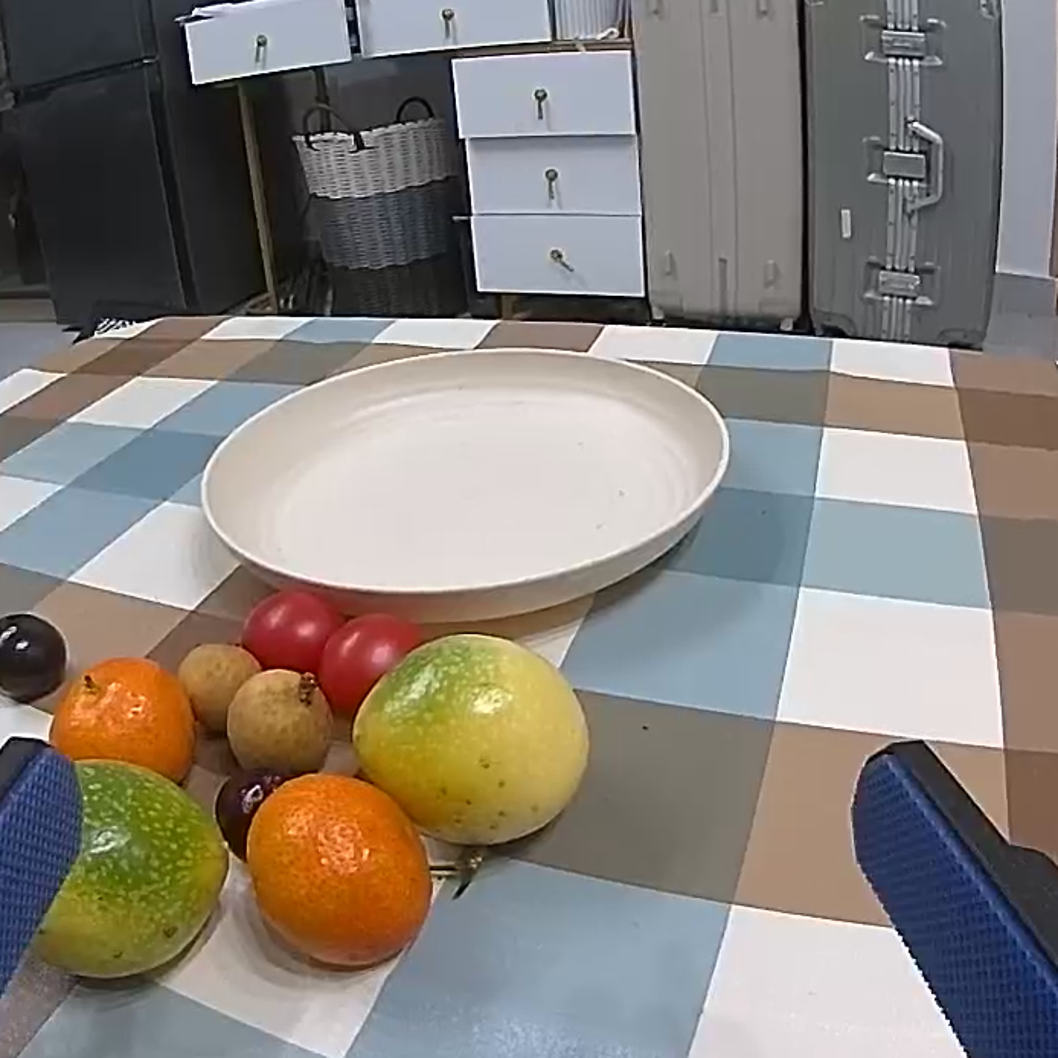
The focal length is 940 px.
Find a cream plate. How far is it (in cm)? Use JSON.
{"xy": [436, 487], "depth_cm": 39.1}
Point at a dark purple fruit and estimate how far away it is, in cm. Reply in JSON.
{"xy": [29, 659], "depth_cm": 28.4}
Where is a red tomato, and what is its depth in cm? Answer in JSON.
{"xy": [291, 624], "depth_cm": 27.6}
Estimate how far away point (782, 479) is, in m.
0.378
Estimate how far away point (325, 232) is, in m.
2.114
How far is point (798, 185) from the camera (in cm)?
162.7
